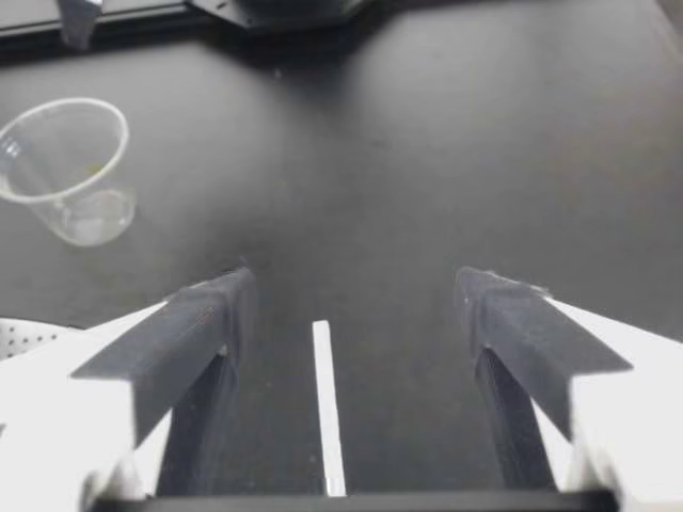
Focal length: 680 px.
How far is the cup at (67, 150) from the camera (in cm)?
45.5
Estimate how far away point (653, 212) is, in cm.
44.7
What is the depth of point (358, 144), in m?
0.500
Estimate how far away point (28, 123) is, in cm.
44.4
